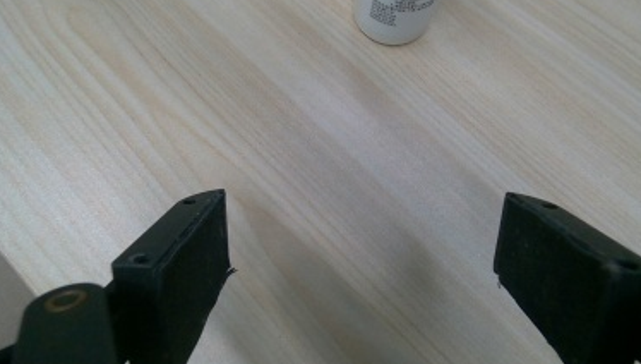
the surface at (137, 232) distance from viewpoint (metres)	0.12
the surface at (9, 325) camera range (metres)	0.12
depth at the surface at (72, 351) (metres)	0.05
